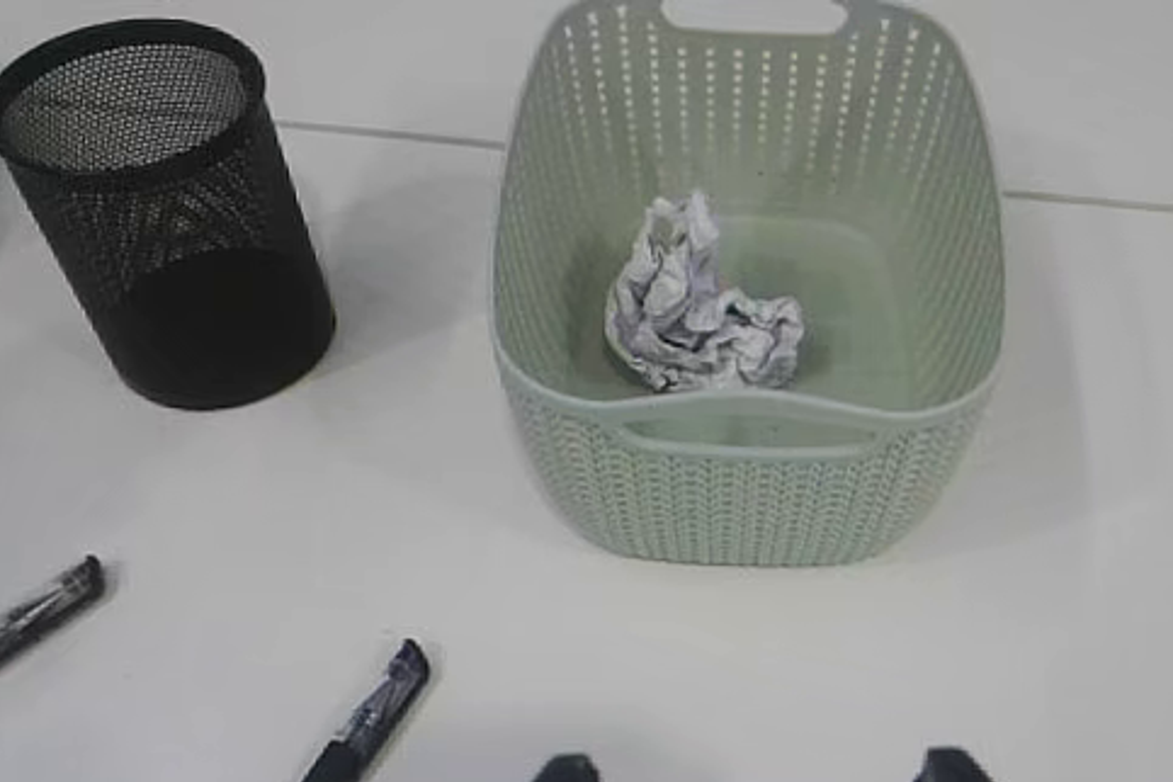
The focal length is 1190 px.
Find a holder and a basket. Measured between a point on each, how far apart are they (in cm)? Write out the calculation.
Holder: at (163, 205), depth ≈ 36.5 cm
Basket: at (751, 465), depth ≈ 33.3 cm
Gap in the image plane ≈ 19.6 cm
Depth gap = 36.5 − 33.3 = 3.2 cm
Total distance = √(gap in the image plane² + depth gap²) = √(19.6² + 3.2²) = 19.9 cm
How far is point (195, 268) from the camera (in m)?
0.39
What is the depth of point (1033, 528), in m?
0.41
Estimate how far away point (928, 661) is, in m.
0.38
